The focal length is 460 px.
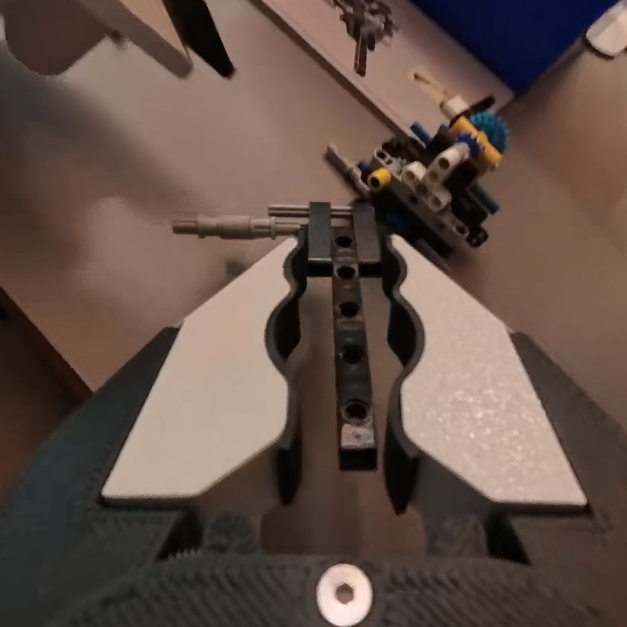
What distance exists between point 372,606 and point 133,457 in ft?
0.133

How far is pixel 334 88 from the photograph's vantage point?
253mm

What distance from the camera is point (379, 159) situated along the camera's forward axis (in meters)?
0.195

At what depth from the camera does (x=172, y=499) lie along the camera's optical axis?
0.220ft

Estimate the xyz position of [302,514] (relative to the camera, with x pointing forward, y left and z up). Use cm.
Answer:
(15.5, 0.2, -6.5)

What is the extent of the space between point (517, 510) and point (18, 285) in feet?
0.519

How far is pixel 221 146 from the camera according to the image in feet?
0.684

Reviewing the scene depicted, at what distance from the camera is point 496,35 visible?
300 mm

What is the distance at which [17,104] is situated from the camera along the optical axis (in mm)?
183

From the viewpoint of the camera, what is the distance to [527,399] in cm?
7.7

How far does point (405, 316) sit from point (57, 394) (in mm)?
154

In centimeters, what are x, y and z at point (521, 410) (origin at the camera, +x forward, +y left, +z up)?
(7.5, -3.5, -1.6)

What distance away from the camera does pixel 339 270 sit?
14.1cm

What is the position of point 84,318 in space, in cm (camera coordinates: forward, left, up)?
(15.9, 7.4, -0.1)

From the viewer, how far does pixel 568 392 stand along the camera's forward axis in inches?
3.06

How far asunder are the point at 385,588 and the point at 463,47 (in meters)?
0.367
